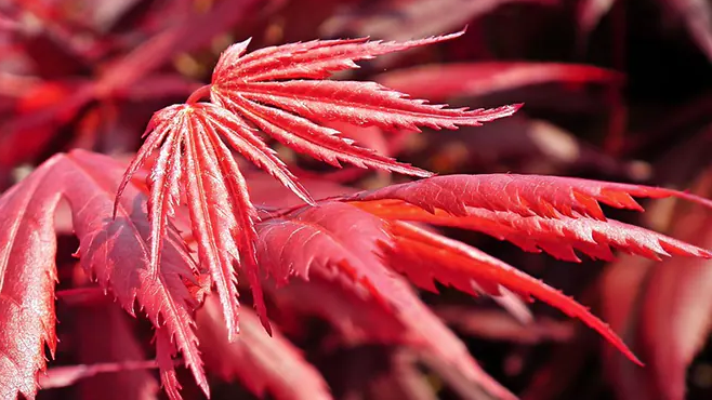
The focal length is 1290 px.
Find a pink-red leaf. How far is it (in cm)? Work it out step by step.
Position in the image: (318, 101)
Endpoints: (214, 79), (513, 111)
Size in pixels = sqrt((513 - 214)^2 + (111 - 79)^2) = 301 px
Physical size: about 4.5 cm
Distance from the camera = focal length * physical size / size in pixels = 1290 * 4.5 / 301 = 19.3 cm
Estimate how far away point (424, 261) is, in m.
0.214
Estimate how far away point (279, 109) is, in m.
0.195
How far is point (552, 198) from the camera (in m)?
0.185
